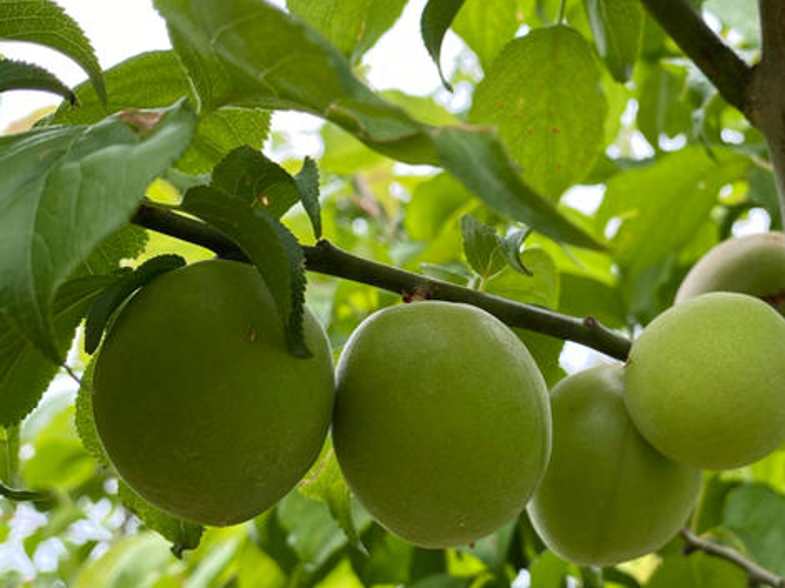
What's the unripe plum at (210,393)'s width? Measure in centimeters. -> 4.1 cm.
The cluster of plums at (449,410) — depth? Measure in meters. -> 0.302 m.
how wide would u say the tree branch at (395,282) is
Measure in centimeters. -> 0.5 cm.
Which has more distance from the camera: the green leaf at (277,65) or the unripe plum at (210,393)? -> The unripe plum.
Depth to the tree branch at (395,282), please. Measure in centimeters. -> 31.3 cm.
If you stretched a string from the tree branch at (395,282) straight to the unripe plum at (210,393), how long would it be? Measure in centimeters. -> 4.7 cm.
